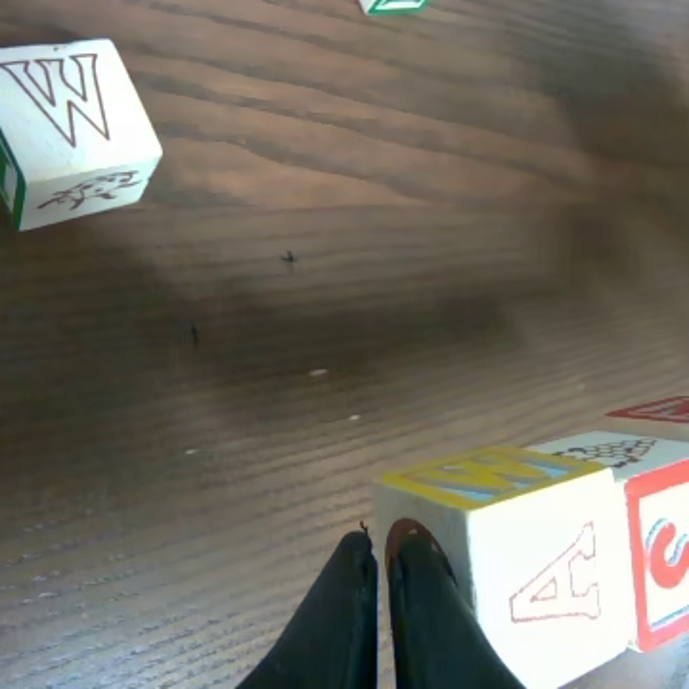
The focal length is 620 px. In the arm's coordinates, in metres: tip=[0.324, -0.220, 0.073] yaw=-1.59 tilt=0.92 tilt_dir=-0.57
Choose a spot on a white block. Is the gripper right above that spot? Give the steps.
White block: at (62, 131)
Spot straight below the gripper: (203, 550)
Offset right in the image: about -0.051 m
Offset up in the image: about 0.085 m
Image right, in the arm's axes = (cos(yaw), sin(yaw)) = (cos(-1.59), sin(-1.59)) = (-0.019, -1.000)
Image up, in the arm's axes = (-sin(yaw), cos(yaw)) = (1.000, -0.019)
Move = offset right * image right + offset up * image up = -0.051 * (-0.019, -1.000) + 0.085 * (1.000, -0.019) = (0.086, 0.049) m
Target = tip + move = (0.324, -0.220) + (0.086, 0.049) = (0.410, -0.171) m
Distance to move = sqrt(0.086^2 + 0.049^2) = 0.099 m
Lined up (within 0.02 m)? 0.099 >= 0.02, so no
